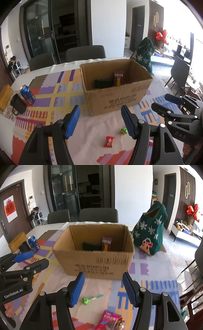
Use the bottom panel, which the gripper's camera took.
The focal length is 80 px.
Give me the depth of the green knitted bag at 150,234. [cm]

30.7 centimeters from the camera.

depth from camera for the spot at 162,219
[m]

It's roughly 0.265 meters from the lens.

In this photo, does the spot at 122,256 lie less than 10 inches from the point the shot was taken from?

yes

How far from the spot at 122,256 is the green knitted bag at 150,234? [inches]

roughly 8.7 inches

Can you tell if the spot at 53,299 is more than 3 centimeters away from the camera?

yes

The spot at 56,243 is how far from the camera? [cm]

It's roughly 22.7 centimeters from the lens.

